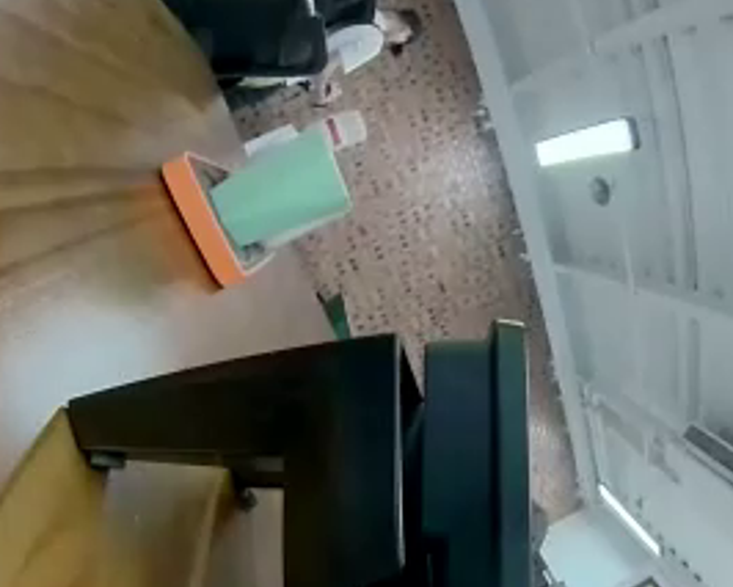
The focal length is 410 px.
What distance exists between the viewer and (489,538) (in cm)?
7.6

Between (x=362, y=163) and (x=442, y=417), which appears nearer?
(x=442, y=417)

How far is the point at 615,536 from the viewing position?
3647 mm

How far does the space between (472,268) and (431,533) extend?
372.7 cm

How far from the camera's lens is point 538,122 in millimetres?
3631

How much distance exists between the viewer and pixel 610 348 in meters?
3.637

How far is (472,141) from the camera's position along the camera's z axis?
3566 mm

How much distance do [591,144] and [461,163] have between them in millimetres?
1254

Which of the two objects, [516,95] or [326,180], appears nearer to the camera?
[326,180]

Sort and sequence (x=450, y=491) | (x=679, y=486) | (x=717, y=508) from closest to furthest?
(x=450, y=491), (x=717, y=508), (x=679, y=486)

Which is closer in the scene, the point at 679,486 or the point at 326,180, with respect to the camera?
the point at 326,180

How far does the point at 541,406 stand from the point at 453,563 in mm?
4350

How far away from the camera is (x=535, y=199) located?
363.5cm

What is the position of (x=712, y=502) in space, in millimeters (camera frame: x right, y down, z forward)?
(3020, 1682, 2485)

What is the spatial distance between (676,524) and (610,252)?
3001 mm

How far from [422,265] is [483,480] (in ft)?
11.850

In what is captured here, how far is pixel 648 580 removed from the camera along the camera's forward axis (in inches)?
118.47

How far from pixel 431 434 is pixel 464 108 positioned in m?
3.870

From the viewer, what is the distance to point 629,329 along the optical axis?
330.9 cm

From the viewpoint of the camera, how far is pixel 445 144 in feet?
11.671

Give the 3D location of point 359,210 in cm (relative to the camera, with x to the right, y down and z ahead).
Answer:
(-6.3, -66.8, 357.9)

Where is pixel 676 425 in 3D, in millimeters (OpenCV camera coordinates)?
(2564, 967, 2710)

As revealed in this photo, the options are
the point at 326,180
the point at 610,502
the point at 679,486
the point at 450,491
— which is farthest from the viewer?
the point at 610,502
